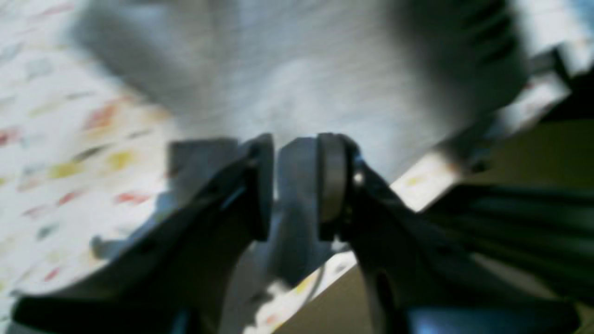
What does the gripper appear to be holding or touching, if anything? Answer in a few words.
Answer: Grey-blue, fabric-like material
What distance separates the spot at (297, 70) from the camera?
Answer: 169 mm.
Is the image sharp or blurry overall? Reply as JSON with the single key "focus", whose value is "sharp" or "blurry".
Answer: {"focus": "blurry"}
If you stretched a string from the spot at (355, 18) straight to the spot at (297, 70), how long would it be?
Answer: 57 mm.
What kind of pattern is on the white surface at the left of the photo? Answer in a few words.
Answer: Scattered small colourful spots
